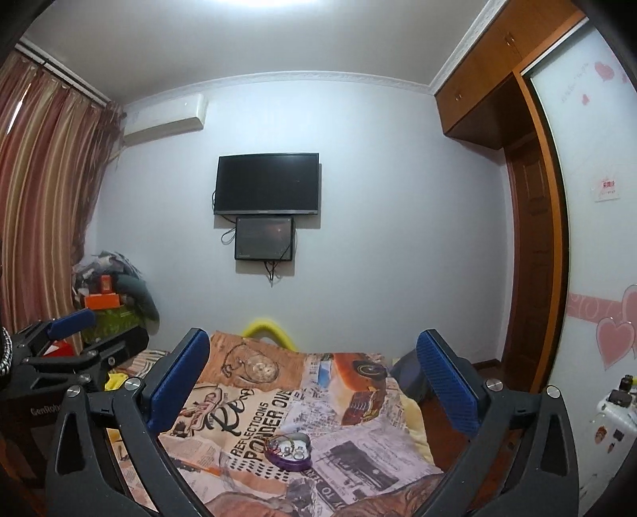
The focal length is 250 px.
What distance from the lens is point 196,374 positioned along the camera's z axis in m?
0.11

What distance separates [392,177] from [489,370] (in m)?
1.91

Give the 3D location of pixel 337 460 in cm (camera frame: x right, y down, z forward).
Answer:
(5.4, 40.1, 37.7)

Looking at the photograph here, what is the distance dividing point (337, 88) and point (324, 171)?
814 mm

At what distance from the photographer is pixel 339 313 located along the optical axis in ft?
5.54

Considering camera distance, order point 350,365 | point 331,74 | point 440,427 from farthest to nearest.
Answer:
point 331,74, point 440,427, point 350,365

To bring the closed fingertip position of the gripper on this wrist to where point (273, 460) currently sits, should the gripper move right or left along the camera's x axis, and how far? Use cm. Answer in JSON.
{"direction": "left", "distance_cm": 7.4}

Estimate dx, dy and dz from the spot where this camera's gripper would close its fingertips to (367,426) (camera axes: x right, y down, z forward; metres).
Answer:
(0.144, 0.376, 0.380)

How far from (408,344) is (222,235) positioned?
160.3 centimetres

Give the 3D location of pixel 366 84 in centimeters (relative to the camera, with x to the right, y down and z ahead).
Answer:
(48.0, -153.6, 166.7)

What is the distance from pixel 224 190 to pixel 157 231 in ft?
2.21

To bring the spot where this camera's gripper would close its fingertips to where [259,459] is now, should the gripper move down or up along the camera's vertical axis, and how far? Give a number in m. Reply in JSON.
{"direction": "down", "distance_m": 0.365}

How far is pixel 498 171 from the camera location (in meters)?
1.67

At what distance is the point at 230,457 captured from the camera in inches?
14.36

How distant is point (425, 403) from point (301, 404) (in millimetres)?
1319

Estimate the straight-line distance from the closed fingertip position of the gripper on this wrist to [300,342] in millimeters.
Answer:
1654

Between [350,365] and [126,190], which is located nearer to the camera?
[350,365]

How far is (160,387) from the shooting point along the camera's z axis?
7.8cm

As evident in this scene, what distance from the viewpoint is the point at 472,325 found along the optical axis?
1.70 metres

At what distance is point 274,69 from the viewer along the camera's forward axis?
1.61 metres

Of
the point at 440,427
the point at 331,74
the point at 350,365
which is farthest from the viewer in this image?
the point at 331,74

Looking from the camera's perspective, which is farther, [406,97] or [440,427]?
[406,97]

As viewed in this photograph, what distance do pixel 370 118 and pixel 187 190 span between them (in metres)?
1.54

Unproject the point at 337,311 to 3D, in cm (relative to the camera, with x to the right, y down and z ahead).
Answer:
(19.2, 33.9, 169.0)

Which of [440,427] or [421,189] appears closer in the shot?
[440,427]

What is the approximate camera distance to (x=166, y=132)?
1664 mm

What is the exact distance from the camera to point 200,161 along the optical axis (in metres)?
1.68
